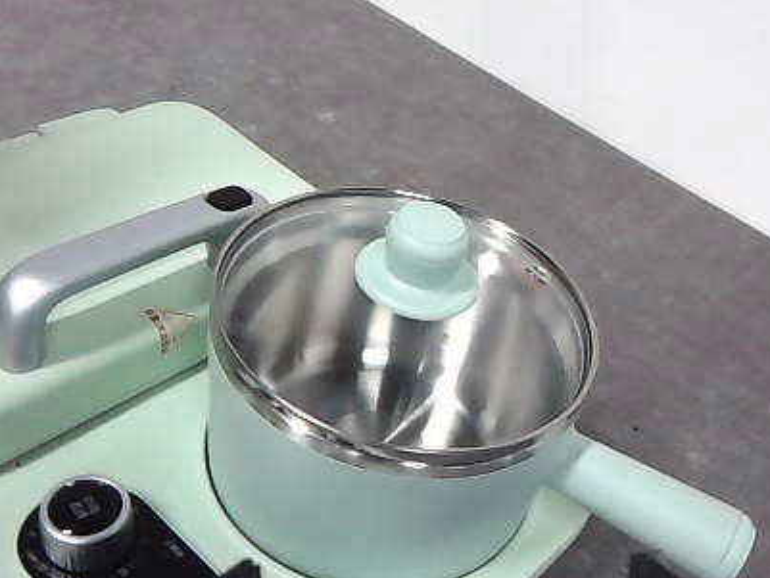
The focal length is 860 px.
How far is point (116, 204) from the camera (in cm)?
44.3
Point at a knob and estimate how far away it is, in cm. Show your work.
Location: (85, 511)
Edges: (86, 477), (86, 573)
Span in pixels = 573 - 477 = 96 px
Actual span: about 3.7 cm
Distance from the camera = focal length * actual span / span in pixels = 860 * 3.7 / 96 = 33.1 cm
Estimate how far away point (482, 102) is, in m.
0.80
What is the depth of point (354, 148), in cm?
69.7
